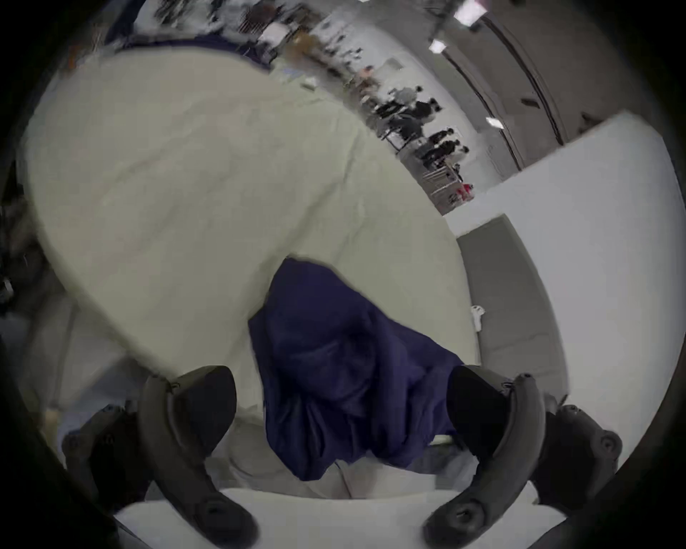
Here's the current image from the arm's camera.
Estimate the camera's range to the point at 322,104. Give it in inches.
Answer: About 22.6in.
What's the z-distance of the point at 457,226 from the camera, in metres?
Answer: Close to 1.386m.
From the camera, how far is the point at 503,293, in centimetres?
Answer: Estimated at 76.6cm.
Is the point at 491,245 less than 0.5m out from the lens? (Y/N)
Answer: N
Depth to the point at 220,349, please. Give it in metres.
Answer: Looks like 0.146m.
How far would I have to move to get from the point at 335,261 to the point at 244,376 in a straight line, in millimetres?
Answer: roughly 189mm
